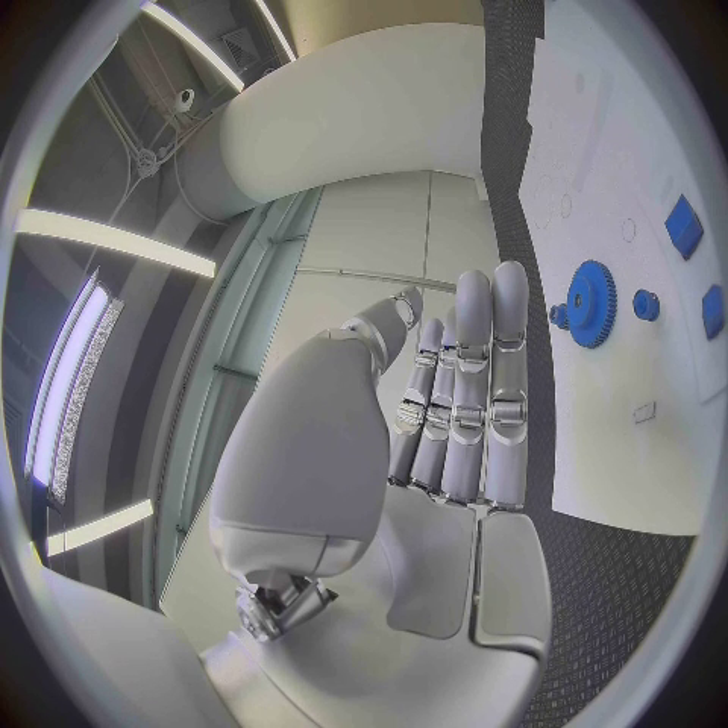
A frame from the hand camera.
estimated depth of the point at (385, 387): 1.03 m.
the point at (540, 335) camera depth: 0.20 m.
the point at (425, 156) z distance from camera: 1.10 m.
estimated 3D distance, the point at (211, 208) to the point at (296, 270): 1.07 m.
